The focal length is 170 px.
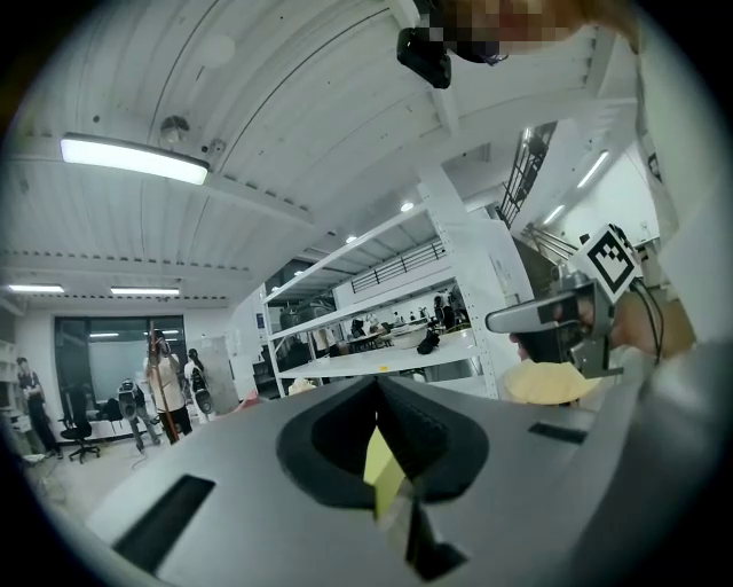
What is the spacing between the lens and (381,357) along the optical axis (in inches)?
50.58

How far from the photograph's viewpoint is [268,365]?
397.0 centimetres

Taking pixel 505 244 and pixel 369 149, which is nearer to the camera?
pixel 369 149

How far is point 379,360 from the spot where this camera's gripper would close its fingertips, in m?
1.172

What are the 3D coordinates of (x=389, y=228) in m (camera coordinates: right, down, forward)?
(0.128, -0.409, 1.055)

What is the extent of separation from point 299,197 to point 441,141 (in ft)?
5.512

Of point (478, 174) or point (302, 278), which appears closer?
point (302, 278)

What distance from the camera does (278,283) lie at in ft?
21.114

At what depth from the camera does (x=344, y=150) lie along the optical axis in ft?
4.596

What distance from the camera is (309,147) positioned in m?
1.259

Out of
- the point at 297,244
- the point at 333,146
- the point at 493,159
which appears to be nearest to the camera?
the point at 333,146

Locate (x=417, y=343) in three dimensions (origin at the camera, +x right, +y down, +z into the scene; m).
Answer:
(0.363, 0.384, 1.266)

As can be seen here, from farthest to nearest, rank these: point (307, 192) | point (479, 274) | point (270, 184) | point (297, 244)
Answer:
point (297, 244) > point (307, 192) > point (270, 184) > point (479, 274)

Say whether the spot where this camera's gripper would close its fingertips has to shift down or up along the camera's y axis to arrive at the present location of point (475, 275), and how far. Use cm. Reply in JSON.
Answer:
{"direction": "up", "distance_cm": 17.8}

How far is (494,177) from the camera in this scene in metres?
5.058

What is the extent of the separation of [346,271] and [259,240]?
1668 millimetres

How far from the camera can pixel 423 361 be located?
0.907 meters

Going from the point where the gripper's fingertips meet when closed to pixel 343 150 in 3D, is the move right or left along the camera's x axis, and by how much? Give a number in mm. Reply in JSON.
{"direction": "left", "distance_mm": 270}

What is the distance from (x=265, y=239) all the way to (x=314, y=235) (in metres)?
0.832

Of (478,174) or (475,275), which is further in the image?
(478,174)

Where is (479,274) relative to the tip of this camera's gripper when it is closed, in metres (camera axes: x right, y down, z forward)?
(0.768, -0.185, 0.996)

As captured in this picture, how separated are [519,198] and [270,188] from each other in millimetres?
6729

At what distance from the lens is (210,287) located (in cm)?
300.6

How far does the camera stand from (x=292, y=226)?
2278 millimetres

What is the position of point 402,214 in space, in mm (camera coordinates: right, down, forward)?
(200, -479, 996)

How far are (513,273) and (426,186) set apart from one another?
9.585 feet

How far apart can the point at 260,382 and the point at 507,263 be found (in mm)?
6168
